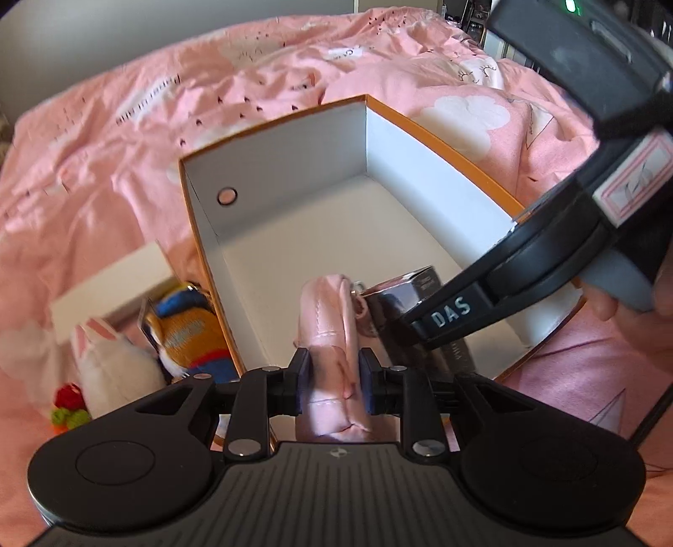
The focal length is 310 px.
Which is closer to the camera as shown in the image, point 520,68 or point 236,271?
point 236,271

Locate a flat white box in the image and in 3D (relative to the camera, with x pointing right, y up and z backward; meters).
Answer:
[109,286], at (-0.215, 0.010, -0.236)

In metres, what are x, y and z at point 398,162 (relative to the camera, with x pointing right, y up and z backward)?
(0.061, 0.141, -0.304)

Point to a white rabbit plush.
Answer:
[109, 358]

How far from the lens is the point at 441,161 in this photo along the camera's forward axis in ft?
0.81

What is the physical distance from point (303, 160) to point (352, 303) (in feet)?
0.73

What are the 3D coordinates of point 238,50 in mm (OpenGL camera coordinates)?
(-249, 607, -567)

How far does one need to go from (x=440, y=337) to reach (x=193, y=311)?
0.597ft

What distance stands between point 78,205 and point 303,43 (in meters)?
0.70

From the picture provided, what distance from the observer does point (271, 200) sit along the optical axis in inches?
12.87

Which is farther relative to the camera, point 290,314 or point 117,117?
point 117,117

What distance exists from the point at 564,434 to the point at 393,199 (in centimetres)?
32.2

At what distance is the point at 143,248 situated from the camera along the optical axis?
26.8 cm

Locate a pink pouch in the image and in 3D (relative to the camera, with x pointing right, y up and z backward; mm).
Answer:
(327, 333), at (-6, -17, -144)

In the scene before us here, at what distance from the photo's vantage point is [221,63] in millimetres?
532

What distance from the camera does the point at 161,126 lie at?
0.35m

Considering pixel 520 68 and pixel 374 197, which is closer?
pixel 374 197

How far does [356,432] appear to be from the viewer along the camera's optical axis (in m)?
0.12

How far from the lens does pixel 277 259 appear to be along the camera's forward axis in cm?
29.8

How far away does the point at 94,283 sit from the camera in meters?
0.23
